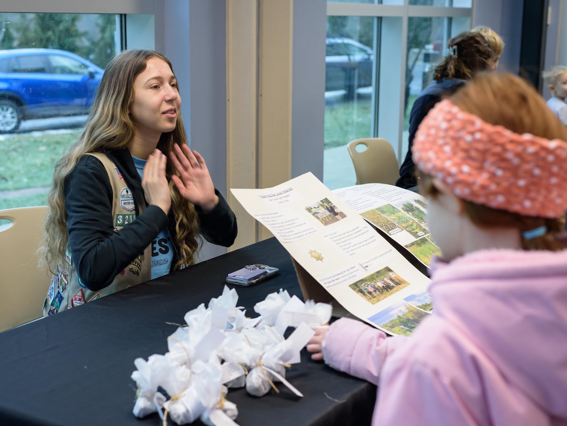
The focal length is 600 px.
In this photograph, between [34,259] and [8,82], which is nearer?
[34,259]

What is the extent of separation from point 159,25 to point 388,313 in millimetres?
2084

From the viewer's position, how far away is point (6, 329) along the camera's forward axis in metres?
1.76

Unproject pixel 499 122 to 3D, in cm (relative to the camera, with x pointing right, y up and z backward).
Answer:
(27, 11, -74)

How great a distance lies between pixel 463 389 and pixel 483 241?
0.19 meters

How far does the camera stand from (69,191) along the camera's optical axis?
1.64 metres

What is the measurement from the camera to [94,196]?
161cm

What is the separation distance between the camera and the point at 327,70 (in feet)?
14.0

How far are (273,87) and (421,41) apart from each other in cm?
243

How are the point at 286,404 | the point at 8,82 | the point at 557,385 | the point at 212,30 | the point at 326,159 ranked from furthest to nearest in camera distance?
1. the point at 326,159
2. the point at 212,30
3. the point at 8,82
4. the point at 286,404
5. the point at 557,385

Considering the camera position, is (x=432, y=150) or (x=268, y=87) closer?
(x=432, y=150)

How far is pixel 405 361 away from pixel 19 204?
93.7 inches

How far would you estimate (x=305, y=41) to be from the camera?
3536 millimetres

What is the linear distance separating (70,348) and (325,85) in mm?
2969

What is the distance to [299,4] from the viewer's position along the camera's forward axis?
3.47 meters

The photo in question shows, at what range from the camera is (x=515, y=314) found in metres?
0.69

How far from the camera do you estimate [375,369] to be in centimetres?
105

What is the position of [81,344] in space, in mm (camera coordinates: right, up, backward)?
(-397, -258, -1187)

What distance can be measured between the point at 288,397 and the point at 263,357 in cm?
8

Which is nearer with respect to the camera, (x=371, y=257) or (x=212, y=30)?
(x=371, y=257)

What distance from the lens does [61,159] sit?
1.74m

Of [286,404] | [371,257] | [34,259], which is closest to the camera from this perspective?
[286,404]

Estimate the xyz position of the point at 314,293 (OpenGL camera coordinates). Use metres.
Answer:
(0.07, -0.18, -1.35)
